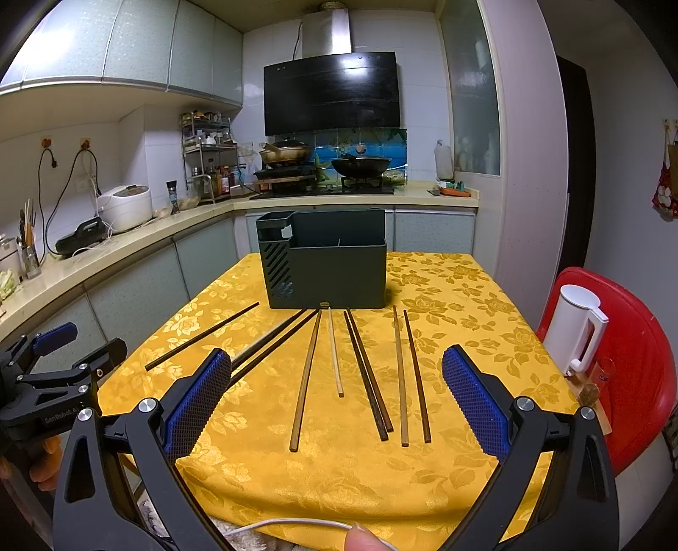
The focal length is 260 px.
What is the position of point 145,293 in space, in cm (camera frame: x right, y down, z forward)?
(-65.3, 5.3, 71.8)

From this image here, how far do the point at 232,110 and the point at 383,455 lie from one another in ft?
6.62

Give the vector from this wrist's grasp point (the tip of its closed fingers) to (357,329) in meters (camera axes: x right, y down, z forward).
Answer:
(0.031, 0.042, 0.266)

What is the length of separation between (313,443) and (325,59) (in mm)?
1777

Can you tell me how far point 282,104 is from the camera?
1346mm

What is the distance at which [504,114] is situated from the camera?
0.63m

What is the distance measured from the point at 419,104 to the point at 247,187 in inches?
47.14

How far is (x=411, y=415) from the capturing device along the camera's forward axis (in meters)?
0.24

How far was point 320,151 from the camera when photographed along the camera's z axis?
5.148 ft

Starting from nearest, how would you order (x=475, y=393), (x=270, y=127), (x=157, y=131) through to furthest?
(x=475, y=393) < (x=157, y=131) < (x=270, y=127)

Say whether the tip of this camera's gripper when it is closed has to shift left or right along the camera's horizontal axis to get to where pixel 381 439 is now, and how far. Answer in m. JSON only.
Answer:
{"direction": "right", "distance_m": 0.042}

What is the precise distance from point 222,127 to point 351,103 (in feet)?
2.91

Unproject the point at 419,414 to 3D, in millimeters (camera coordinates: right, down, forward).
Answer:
(88, 145, 241)

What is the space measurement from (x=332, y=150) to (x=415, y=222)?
823 millimetres

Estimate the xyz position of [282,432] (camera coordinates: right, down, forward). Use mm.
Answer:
(-55, 158, 229)

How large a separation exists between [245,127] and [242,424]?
188.4cm

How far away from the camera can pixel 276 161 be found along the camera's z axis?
1.29m

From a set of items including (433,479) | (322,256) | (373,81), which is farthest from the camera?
(373,81)

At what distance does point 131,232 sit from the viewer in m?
0.84

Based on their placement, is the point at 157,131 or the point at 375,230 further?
the point at 157,131

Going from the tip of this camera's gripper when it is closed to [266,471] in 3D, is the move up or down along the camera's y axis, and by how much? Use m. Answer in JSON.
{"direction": "down", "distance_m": 0.140}

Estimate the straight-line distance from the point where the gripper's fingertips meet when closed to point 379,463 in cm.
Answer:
15.2

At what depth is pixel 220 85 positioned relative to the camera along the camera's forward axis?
1.20m

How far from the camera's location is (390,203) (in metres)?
1.09

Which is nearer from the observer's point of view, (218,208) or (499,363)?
(499,363)

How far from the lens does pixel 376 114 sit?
129.7 centimetres

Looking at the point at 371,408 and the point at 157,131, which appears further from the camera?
the point at 157,131
